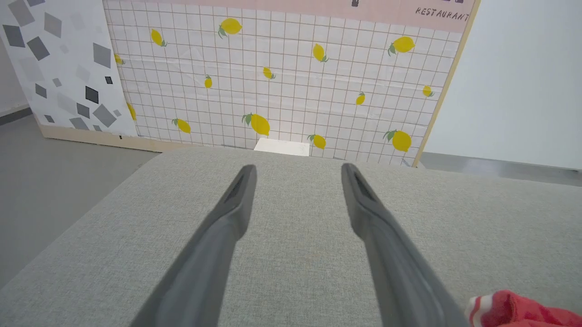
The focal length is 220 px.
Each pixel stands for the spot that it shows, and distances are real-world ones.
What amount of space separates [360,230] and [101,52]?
3.819 ft

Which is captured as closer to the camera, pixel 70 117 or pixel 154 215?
pixel 154 215

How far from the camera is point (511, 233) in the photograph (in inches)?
11.01

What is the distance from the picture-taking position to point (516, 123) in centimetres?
101.9

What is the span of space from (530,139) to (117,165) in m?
1.984

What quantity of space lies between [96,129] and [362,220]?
1.368 m

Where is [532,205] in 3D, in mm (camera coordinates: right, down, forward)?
(395, 84, 341)

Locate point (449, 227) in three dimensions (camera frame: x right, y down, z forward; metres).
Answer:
(0.207, 0.095, 0.282)

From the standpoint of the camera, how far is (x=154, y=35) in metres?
0.797

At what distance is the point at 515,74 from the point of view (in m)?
0.917

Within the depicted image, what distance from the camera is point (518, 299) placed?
158mm

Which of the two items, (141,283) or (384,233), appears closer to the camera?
(384,233)

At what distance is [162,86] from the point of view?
2.937 feet

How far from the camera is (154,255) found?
0.757 ft

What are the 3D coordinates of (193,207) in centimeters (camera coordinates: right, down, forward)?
(-12.9, 7.0, 29.4)

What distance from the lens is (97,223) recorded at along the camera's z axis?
269 mm

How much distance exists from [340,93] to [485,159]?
0.913 meters

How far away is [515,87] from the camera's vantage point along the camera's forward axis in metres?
0.943

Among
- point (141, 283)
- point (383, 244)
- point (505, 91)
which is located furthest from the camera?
point (505, 91)

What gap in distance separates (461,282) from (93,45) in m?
1.254

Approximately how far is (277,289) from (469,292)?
0.188 metres

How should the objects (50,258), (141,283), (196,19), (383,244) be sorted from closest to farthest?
(383,244) < (141,283) < (50,258) < (196,19)
